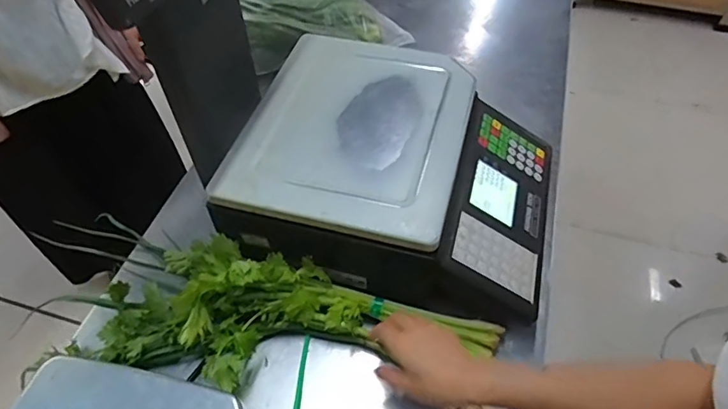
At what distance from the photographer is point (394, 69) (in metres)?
0.761

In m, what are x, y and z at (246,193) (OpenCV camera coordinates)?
(-0.144, -0.014, 0.611)

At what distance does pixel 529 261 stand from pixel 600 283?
54.96 inches

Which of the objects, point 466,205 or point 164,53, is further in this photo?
point 466,205

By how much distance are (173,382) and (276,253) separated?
22.5 centimetres

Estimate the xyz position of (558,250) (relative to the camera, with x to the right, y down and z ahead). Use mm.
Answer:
(738, 175, 1887)

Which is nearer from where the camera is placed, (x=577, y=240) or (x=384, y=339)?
(x=384, y=339)

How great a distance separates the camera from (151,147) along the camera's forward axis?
1.197 meters

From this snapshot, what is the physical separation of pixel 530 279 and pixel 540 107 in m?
0.455

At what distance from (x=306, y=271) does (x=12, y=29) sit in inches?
28.63

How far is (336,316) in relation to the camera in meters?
0.633

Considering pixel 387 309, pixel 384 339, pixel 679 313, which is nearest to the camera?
pixel 384 339

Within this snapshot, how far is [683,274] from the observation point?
1.736 meters

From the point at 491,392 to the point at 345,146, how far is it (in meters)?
0.355

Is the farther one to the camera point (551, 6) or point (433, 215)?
point (551, 6)

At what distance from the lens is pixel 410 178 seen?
620 millimetres

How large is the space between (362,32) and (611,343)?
1597 mm

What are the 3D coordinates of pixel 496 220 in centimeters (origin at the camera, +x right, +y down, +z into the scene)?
(17.7, 2.1, 66.6)

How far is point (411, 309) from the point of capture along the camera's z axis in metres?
0.651

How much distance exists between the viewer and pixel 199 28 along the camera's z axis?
0.620 metres

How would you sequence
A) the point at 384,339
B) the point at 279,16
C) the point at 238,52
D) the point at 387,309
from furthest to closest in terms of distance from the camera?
1. the point at 279,16
2. the point at 238,52
3. the point at 387,309
4. the point at 384,339

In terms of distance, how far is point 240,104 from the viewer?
0.744 metres

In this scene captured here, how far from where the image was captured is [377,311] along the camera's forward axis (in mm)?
643
